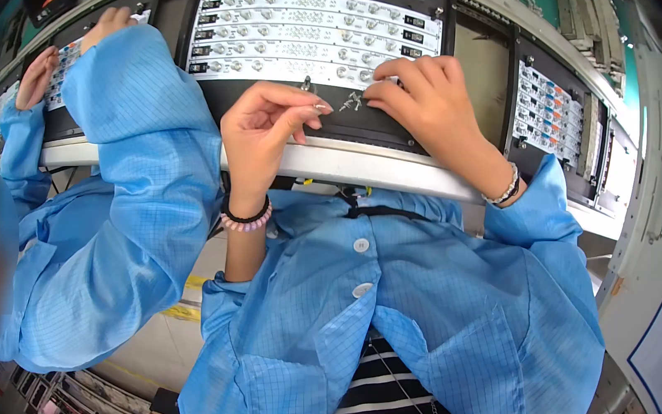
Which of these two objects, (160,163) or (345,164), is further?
(345,164)

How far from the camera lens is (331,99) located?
0.26m

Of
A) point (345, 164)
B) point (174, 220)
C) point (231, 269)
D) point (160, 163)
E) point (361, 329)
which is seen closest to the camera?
point (361, 329)

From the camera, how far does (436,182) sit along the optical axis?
0.945 ft

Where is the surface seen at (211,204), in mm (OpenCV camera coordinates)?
(-153, -5, 302)

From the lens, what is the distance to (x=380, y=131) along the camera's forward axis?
27.6 centimetres

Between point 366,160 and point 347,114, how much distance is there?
57mm

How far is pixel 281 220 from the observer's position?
1.687 ft

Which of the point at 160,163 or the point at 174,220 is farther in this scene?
the point at 174,220

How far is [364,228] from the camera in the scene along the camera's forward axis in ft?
1.09

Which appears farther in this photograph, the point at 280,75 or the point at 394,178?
the point at 394,178

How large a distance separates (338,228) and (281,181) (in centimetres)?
20.0

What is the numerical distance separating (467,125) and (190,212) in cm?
28.9

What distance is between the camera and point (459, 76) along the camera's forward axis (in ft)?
0.60

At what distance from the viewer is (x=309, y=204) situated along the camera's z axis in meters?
0.46

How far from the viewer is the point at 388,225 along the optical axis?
1.091 feet

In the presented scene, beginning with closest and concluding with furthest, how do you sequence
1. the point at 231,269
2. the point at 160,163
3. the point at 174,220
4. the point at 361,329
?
the point at 361,329, the point at 160,163, the point at 174,220, the point at 231,269

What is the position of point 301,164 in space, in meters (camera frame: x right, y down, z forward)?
(-0.032, -0.047, 0.277)

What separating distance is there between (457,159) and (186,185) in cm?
27.3

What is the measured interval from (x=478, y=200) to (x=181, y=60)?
413mm

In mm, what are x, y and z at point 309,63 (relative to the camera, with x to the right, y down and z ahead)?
(-23, -158, 247)

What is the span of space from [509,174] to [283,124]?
0.793ft

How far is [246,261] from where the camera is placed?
31.4 cm
